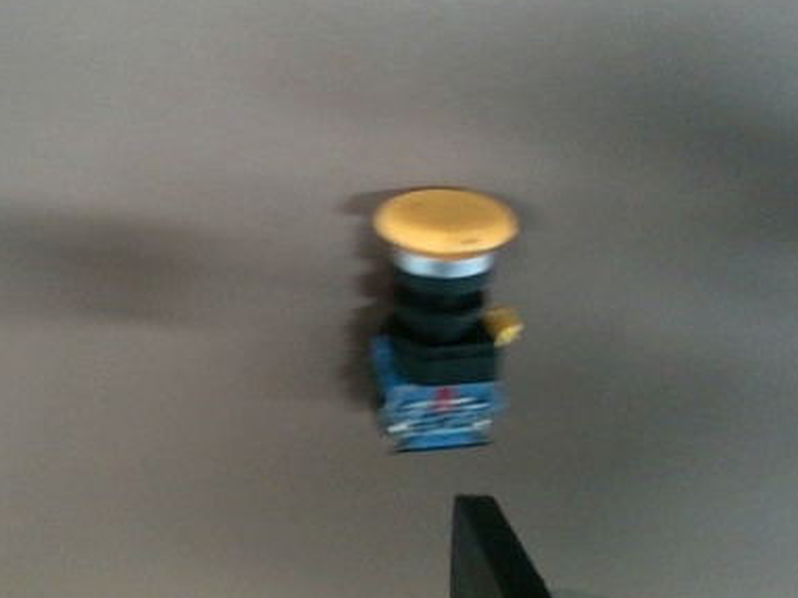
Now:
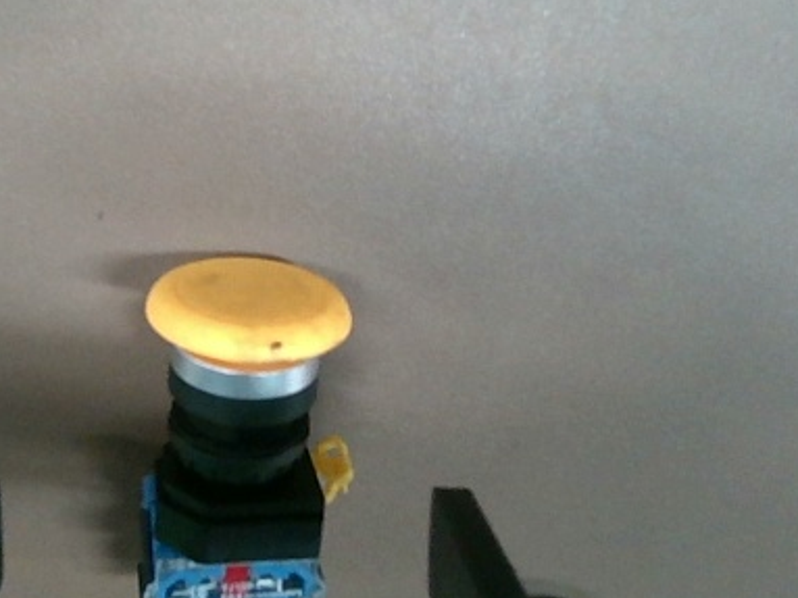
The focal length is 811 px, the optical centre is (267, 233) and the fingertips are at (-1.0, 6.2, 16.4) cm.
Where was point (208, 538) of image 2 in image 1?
[424, 369]
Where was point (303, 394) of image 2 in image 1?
[485, 275]
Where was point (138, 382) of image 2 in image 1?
[373, 269]
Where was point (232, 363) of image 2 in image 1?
[436, 254]
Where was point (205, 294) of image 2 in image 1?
[414, 214]
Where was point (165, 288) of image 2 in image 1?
[391, 211]
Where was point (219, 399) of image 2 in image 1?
[428, 278]
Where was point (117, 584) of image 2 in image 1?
[356, 410]
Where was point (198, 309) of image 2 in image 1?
[410, 223]
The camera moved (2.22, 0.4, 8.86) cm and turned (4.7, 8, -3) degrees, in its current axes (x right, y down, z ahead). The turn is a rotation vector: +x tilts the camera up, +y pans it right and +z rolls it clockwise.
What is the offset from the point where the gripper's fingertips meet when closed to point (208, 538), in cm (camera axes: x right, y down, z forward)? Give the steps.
In image 1: (424, 369)
Lens distortion: small
With the camera's turn undone = (424, 369) rotated by (-4.7, -8, 3) degrees = (302, 441)
Parallax in y = 441 - 538 = -97 px
Pixels from centre = 441 - 233 = 208 px
Depth = (focal length * move down - pixels from centre * move ahead) / parallax = (811 * 0.4 - 208 * 8.86) / (-97) = (324.4 - 1842.88) / (-97) = -1518.48 / (-97) = 15.7 cm
Right of the camera = (x - centre x) * depth / focal length = (208 - 267) * 15.7 / 811 = -1.1 cm
Down from the camera = (y - centre y) * depth / focal length = (538 - 233) * 15.7 / 811 = 5.9 cm
Offset = (right, down, depth) - fingertips = (-1.1, 5.9, 15.7) - (-1.0, 6.2, 16.4) = (-0.1, -0.3, -0.7) cm
Would closing now pinch that exact spot? yes
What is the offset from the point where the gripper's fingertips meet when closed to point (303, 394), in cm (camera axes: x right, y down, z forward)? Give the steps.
In image 1: (485, 275)
Lens distortion: small
With the camera's turn undone = (485, 275) rotated by (-4.7, -8, 3) degrees = (364, 348)
Parallax in x = 364 - 303 = 61 px
Pixels from centre = 364 - 267 = 97 px
Depth = (focal length * move right - pixels from centre * move ahead) / parallax = (811 * 2.22 - 97 * 8.86) / 61 = (1800.42 - 859.42) / 61 = 941 / 61 = 15.4 cm
Right of the camera = (x - centre x) * depth / focal length = (303 - 267) * 15.4 / 811 = 0.7 cm
Down from the camera = (y - centre y) * depth / focal length = (394 - 233) * 15.4 / 811 = 3.1 cm
Offset = (right, down, depth) - fingertips = (0.7, 3.1, 15.4) - (-1.0, 6.2, 16.4) = (1.7, -3.1, -1.0) cm
Would closing now pinch that exact spot? no
